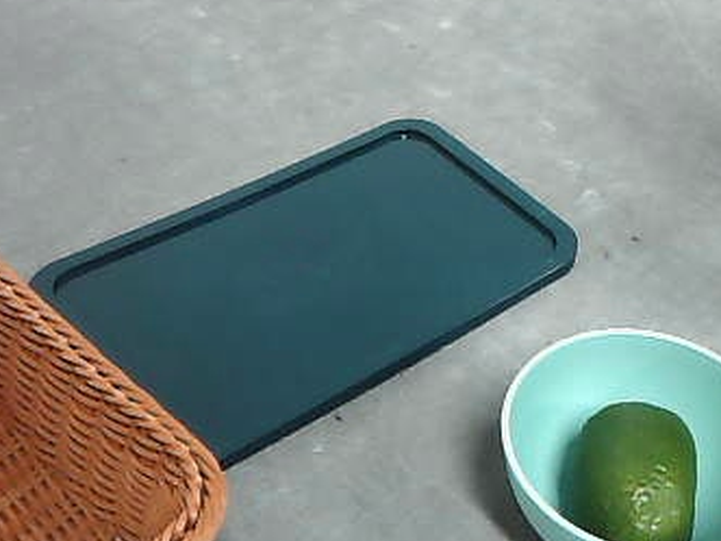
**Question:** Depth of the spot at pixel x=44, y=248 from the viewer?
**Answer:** 22.3 in

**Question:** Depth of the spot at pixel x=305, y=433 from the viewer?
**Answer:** 18.5 in

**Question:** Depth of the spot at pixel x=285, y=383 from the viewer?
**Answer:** 19.2 in

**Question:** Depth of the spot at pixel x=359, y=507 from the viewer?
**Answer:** 17.2 in

